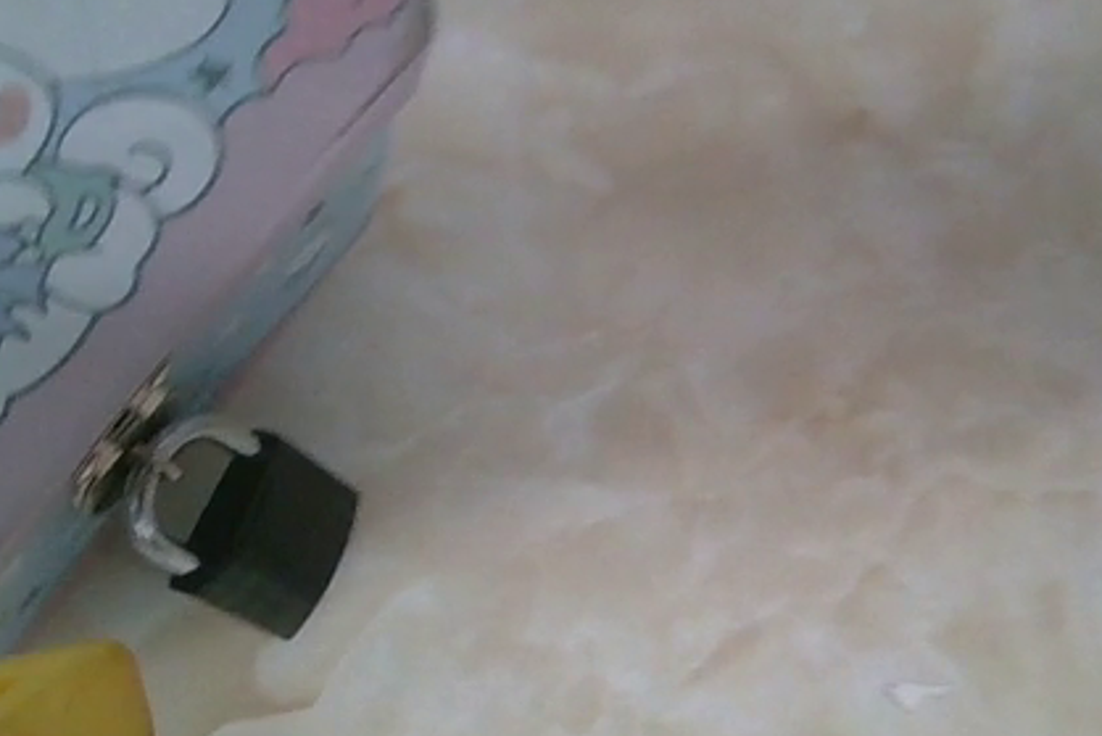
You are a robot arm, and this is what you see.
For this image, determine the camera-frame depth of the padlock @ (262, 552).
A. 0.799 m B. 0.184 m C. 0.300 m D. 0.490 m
B.
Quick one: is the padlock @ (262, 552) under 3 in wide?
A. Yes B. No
A.
